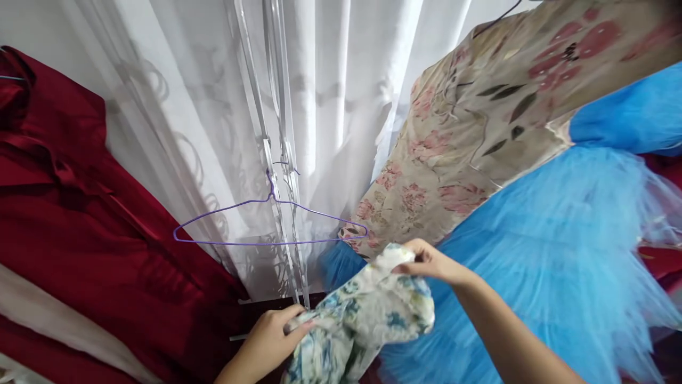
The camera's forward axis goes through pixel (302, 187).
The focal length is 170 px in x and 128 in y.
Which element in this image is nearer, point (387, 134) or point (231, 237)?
point (387, 134)

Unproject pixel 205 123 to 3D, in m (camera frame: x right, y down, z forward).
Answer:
(-0.301, -0.264, 0.515)

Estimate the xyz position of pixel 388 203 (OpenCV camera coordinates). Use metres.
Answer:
(0.306, 0.069, 0.600)

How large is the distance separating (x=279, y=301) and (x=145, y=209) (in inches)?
52.44

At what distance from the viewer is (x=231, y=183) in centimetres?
65.0

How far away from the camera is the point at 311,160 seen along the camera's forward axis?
596 mm

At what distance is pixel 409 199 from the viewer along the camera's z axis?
50.9cm

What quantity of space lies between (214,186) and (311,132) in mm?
416

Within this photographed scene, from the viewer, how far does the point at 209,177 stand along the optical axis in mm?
561

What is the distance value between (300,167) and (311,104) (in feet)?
0.809

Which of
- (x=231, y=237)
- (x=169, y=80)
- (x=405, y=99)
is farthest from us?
(x=231, y=237)

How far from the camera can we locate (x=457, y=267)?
25.1cm

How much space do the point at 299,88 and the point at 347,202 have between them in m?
0.587

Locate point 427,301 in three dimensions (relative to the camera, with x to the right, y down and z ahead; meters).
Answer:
(0.188, 0.224, 0.251)

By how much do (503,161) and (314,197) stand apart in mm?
515

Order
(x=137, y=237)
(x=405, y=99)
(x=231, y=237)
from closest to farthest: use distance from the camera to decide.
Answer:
(x=137, y=237), (x=405, y=99), (x=231, y=237)

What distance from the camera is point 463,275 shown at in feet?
0.795

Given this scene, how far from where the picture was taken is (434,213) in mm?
417

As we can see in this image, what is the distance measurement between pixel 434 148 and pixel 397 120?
0.261 m

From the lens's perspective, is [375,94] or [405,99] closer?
[375,94]

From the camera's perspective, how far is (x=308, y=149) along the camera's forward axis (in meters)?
0.561

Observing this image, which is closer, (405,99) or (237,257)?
(405,99)

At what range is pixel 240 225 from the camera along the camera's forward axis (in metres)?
0.750
